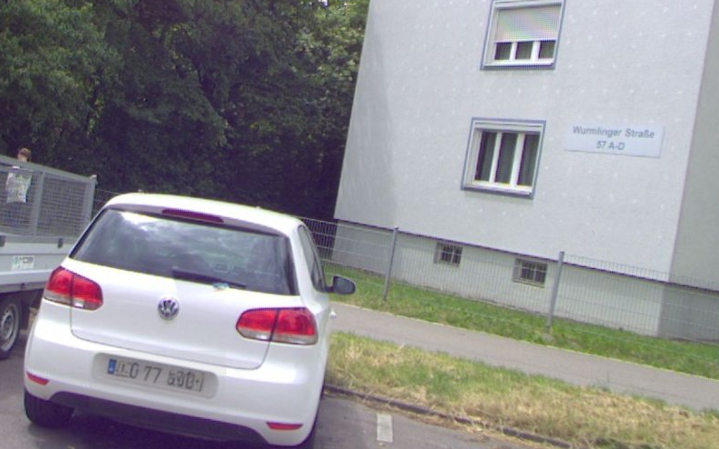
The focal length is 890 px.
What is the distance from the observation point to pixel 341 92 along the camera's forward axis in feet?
82.0

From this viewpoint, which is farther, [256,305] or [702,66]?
[702,66]

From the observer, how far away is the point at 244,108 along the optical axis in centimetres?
2348

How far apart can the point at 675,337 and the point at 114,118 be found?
41.4ft

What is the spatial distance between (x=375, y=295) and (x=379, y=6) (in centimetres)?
1015

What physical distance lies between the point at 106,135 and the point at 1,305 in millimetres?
14778

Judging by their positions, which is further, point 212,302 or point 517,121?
point 517,121

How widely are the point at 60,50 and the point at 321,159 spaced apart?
10.1 m

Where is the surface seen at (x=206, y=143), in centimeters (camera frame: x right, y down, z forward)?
(-393, -201, 2260)

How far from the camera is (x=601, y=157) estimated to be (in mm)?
18166

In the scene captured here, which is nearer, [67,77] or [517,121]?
[67,77]

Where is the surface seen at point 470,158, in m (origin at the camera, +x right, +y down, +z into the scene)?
(2.38, -1.42, 20.49)

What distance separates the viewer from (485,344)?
12.4 metres

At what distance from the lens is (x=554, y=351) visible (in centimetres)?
1276

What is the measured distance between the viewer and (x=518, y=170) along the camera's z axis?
19696 millimetres

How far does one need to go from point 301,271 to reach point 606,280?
13.7 meters

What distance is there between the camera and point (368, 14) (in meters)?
26.1

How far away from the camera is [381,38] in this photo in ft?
75.2

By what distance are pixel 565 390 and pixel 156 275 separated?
550 cm

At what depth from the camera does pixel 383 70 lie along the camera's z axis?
74.5ft

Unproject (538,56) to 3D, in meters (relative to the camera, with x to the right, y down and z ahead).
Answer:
(3.70, -3.43, 19.67)

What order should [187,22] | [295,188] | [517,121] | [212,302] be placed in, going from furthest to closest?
1. [295,188]
2. [187,22]
3. [517,121]
4. [212,302]

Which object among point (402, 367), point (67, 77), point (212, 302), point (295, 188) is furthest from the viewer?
point (295, 188)
